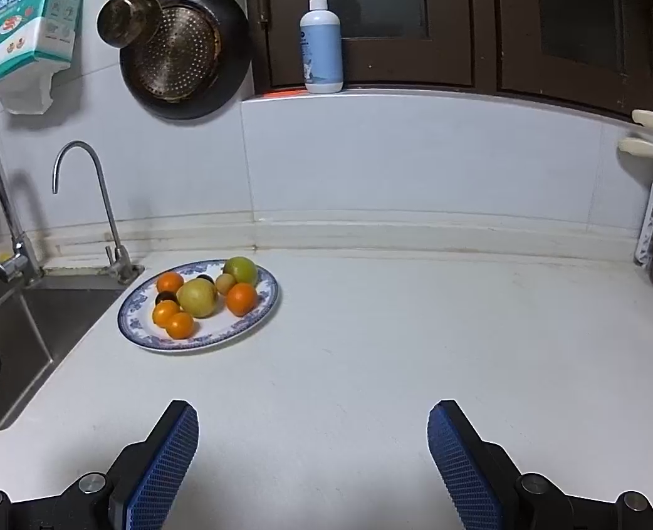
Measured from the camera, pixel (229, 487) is 10 inches away.
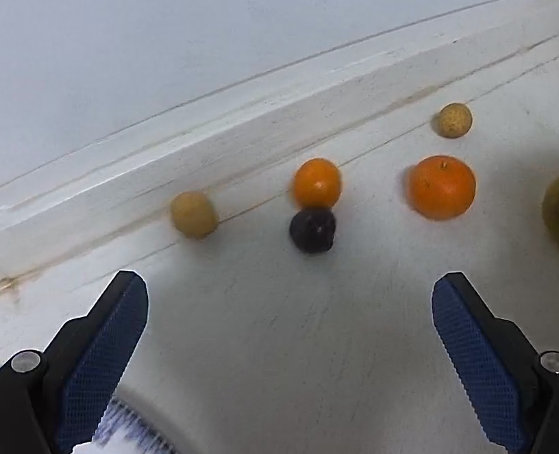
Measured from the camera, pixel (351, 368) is 8 inches away.
